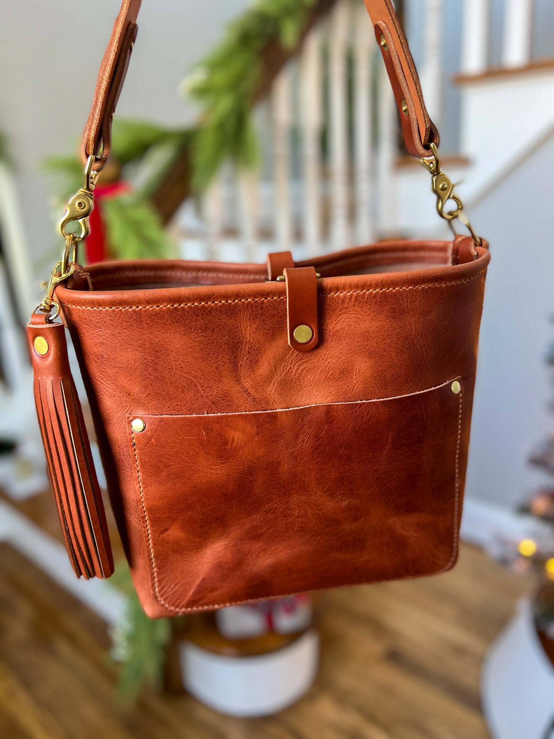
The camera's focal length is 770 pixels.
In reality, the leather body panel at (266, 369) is twenty-three centimetres wide.
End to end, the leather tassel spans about sixteen centimetres.
